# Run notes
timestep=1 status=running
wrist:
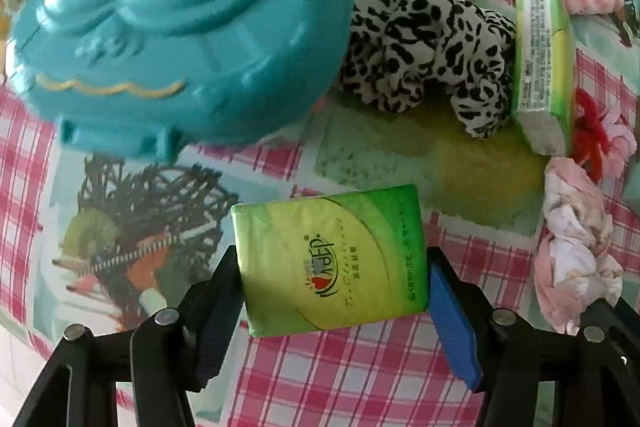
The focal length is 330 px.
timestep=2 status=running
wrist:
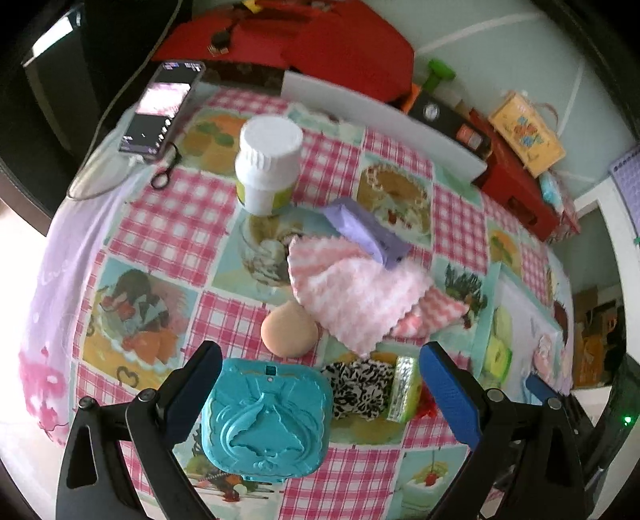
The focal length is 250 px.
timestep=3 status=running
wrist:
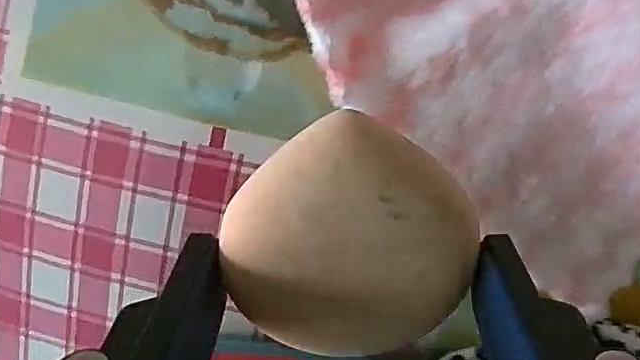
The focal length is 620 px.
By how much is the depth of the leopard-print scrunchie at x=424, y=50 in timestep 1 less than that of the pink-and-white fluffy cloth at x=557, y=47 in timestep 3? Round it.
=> 3 cm
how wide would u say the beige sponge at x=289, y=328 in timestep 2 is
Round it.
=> 5 cm
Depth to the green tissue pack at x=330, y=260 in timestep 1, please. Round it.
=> 10 cm
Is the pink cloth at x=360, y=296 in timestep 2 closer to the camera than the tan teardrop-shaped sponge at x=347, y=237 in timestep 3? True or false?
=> false
